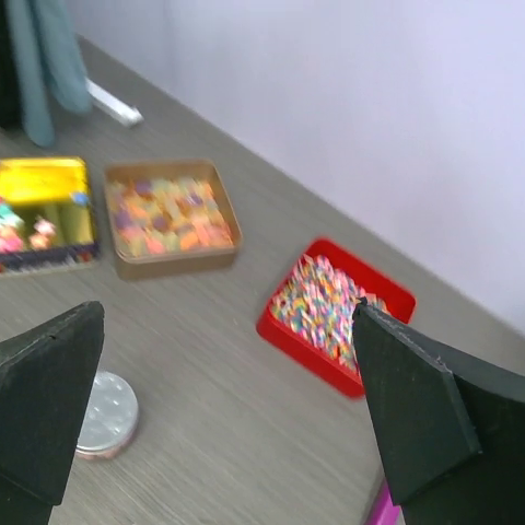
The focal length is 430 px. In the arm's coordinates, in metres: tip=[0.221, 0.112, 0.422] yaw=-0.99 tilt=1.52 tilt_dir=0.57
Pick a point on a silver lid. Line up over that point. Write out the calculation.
Silver lid: at (109, 421)
Going straight down, the gripper lands at: (148, 495)
Gap right in the picture ~ -0.051 m
Gap up in the picture ~ 0.056 m
Picture right, in the arm's axes = (cos(yaw), sin(yaw)) = (cos(-0.99), sin(-0.99)) = (0.549, -0.836)
Picture up, in the arm's axes = (-sin(yaw), cos(yaw)) = (0.836, 0.549)
Move = gap right * picture right + gap up * picture up = -0.051 * (0.549, -0.836) + 0.056 * (0.836, 0.549) = (0.019, 0.073) m
Target = tip + move = (0.221, 0.112) + (0.019, 0.073) = (0.240, 0.185) m
Length of the move = sqrt(0.019**2 + 0.073**2) = 0.075 m
Already lined up (within 0.02 m)? 0.075 >= 0.02, so no
